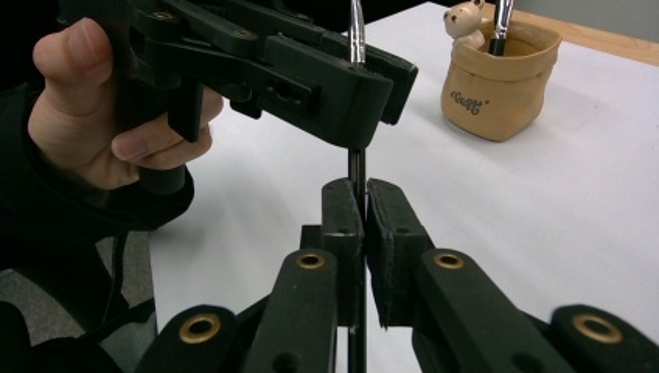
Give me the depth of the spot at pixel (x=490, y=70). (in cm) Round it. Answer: 25
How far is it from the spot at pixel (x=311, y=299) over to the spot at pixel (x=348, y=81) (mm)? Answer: 63
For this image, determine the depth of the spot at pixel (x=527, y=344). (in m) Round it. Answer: 0.05
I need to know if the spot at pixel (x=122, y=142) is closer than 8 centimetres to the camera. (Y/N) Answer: N
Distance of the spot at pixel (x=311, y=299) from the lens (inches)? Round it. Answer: 2
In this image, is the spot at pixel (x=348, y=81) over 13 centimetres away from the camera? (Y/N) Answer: N
